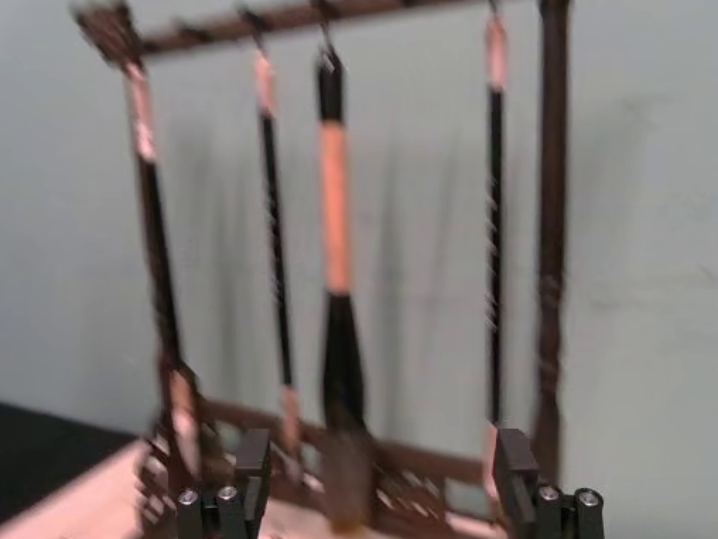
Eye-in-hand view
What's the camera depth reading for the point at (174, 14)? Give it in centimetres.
47.9 cm

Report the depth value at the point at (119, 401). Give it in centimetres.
62.6 cm

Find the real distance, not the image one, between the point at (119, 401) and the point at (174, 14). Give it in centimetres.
41.3 cm

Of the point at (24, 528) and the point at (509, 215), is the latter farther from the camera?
no

